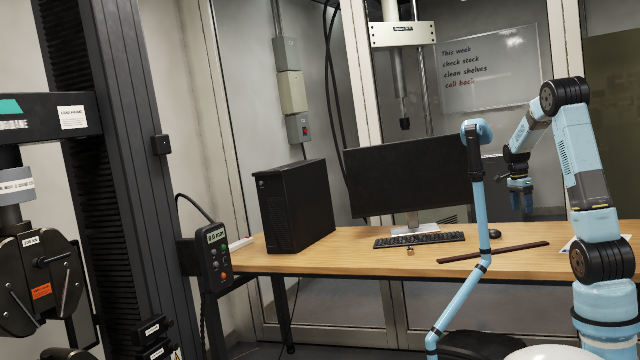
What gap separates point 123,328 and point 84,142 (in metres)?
0.67

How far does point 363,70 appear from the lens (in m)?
3.00

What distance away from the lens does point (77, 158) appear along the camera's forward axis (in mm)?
1774

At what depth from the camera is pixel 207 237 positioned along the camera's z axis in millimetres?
1845

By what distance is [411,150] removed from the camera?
2629mm

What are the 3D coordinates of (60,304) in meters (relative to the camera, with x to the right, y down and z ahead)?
(-0.784, 0.376, 1.529)

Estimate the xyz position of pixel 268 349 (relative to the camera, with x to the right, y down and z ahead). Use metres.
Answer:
(-0.360, 1.185, 3.541)

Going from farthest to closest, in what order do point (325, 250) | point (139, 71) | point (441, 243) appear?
point (325, 250) > point (441, 243) > point (139, 71)

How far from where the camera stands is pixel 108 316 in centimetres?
184.3

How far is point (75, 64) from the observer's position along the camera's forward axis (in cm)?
170.2

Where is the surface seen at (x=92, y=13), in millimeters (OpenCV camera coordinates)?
(-735, -538, 1637)

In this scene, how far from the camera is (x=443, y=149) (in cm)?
261.4

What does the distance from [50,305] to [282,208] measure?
1258mm

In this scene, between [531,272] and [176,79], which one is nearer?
[531,272]

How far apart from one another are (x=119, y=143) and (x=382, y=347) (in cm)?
225.1

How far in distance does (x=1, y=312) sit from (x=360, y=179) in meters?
1.73

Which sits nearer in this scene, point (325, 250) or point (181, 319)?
point (181, 319)

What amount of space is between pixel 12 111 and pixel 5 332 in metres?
0.61

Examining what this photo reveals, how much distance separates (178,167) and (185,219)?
0.35 meters

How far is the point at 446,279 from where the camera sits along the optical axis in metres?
2.07

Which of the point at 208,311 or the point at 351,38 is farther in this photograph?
the point at 351,38

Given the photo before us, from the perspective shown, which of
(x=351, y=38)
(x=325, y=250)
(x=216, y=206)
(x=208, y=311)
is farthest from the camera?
(x=216, y=206)

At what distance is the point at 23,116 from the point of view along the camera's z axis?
1.44 metres
